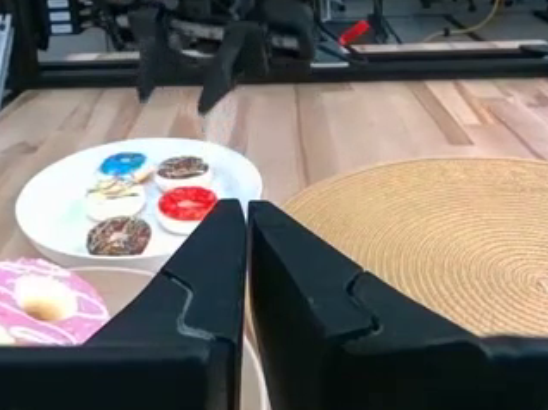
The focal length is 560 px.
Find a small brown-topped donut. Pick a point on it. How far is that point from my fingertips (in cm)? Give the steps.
Where the fingertips would meet: pixel (257, 233), depth ≈ 10.9 cm
Small brown-topped donut: pixel (121, 235), depth ≈ 39.8 cm
Ahead = object depth − fingertip depth = 39.8 − 10.9 = 28.9 cm
Right of the fingertips ≈ -6.8 cm
Down from the fingertips ≈ 5.0 cm
Distance = √(ahead² + right² + down²) = √(28.9² + (-6.8)² + 5.0²) = 30.1 cm
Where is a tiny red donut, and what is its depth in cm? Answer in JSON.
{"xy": [186, 204], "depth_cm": 42.9}
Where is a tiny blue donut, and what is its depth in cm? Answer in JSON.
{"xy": [121, 164], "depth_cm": 49.8}
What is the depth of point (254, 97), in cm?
71.1
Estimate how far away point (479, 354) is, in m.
0.04
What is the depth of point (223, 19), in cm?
45.3
